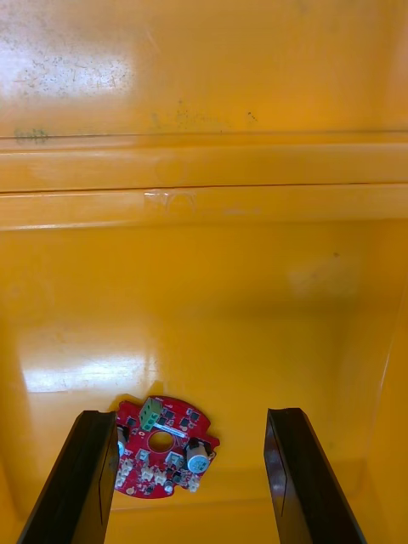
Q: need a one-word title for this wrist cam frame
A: Electronics
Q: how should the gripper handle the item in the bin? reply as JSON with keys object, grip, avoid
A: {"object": "red circuit board", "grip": "hold lightly by the board edges", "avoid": "pressing on the green terminal block, the cylindrical part or the white connectors"}
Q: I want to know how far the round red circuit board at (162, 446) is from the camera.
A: It's 0.258 metres away.
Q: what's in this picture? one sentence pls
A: A red circuit board with a hole in its middle and several components lies in a shiny yellow-orange bin, between two dark gripper fingers at the bottom of the frame.
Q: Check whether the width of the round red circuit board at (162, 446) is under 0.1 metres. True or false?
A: True.
